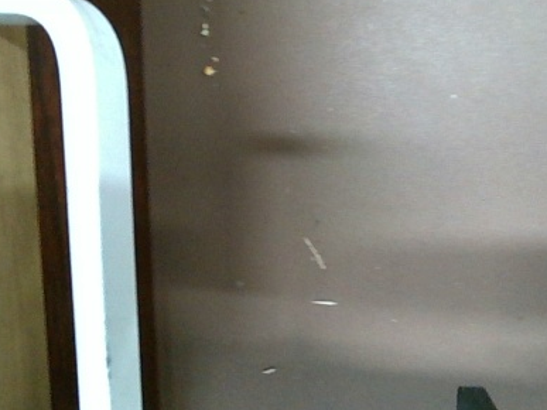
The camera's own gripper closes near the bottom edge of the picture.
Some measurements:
Q: lateral offset of the white bent bar at (102,256) from the end effector's fingertips. Roughly is fine. Answer: left 0.04 m
What is the vertical displacement of the white bent bar at (102,256) from the gripper axis in the end effector's frame? Roughly is fine. Answer: up 0.05 m
